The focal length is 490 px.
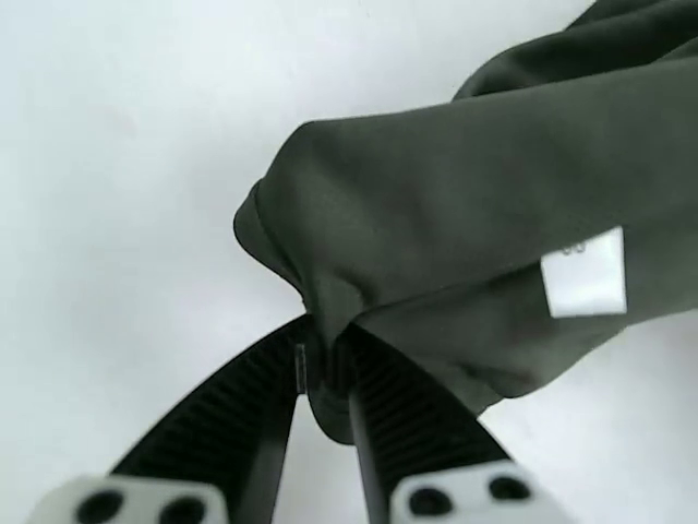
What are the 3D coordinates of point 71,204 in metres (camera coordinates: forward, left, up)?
(0.323, 0.181, 0.037)

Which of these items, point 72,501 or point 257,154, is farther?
point 257,154

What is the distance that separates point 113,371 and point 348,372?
0.867 ft

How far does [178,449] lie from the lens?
0.280 feet

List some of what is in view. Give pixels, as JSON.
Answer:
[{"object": "dark green shirt", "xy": [469, 218]}, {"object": "white label", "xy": [584, 273]}]

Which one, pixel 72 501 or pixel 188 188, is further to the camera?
pixel 188 188

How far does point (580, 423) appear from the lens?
25.7cm

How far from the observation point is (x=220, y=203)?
11.64 inches

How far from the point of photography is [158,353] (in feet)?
1.04

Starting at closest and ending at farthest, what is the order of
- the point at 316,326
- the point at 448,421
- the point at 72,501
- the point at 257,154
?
the point at 72,501
the point at 448,421
the point at 316,326
the point at 257,154

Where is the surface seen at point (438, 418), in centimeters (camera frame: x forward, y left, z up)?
(9.4, -1.7, -3.0)

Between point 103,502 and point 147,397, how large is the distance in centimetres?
27.3

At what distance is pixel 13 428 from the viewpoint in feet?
1.16

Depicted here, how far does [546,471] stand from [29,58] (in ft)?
1.32

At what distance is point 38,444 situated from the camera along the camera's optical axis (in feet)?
1.15

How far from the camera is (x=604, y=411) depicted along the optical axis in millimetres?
254

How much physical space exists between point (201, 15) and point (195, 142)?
0.07m

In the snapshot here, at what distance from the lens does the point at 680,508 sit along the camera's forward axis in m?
0.25
